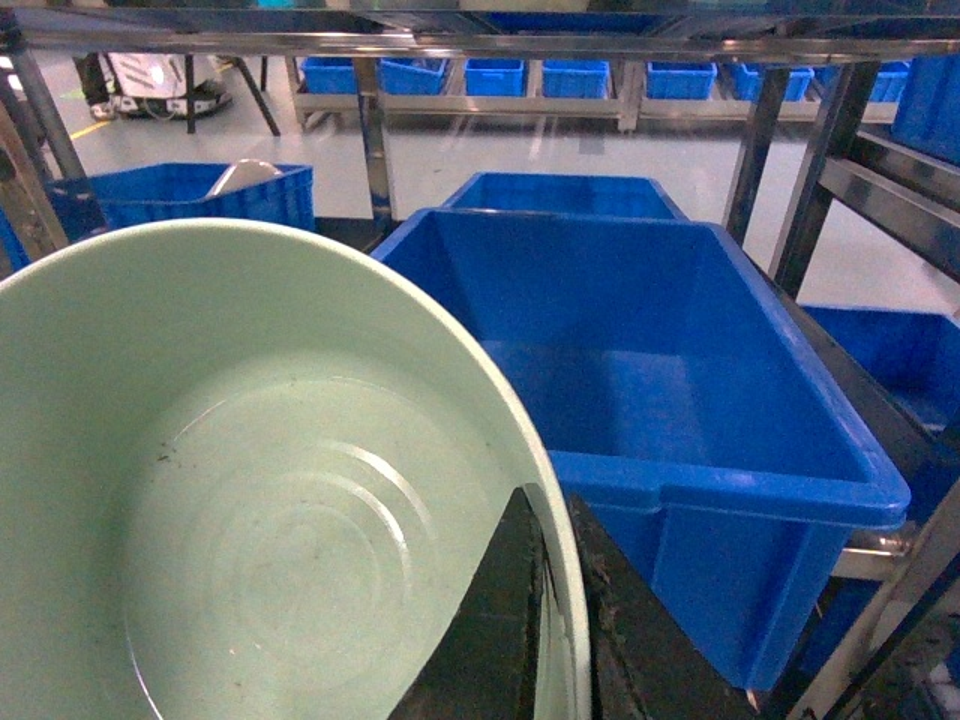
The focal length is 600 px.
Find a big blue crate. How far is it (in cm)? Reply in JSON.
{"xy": [491, 191], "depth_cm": 111.5}
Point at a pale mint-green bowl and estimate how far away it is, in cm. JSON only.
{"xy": [264, 456], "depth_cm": 12.1}
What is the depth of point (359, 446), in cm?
11.8
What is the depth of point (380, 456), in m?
0.117
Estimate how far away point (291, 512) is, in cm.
11.9
